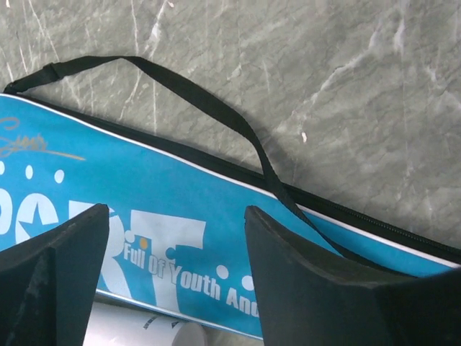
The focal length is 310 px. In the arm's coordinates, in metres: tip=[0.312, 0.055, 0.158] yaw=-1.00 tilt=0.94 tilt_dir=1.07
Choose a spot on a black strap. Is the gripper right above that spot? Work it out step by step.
Black strap: at (55, 71)
Going straight down, the gripper lands at: (267, 183)
Error right in the image ≈ -0.286 m
Error up in the image ≈ 0.128 m
Image right, in the arm's axes = (cos(yaw), sin(yaw)) = (cos(-1.00), sin(-1.00)) = (0.540, -0.841)
Image up, in the arm's axes = (-sin(yaw), cos(yaw)) = (0.841, 0.540)
Move = error right · image right + error up · image up = -0.286 · (0.540, -0.841) + 0.128 · (0.841, 0.540) = (-0.047, 0.310) m
New position = tip + move = (0.312, 0.055) + (-0.047, 0.310) = (0.265, 0.365) m
Distance to move = √((-0.047)² + 0.310²) = 0.314 m
Lined up (within 0.02 m)? 0.314 ≥ 0.02, so no
